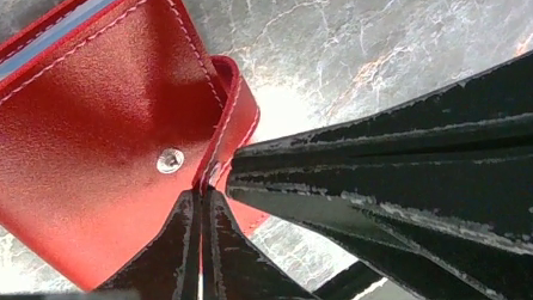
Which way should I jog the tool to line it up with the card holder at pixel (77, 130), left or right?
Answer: left
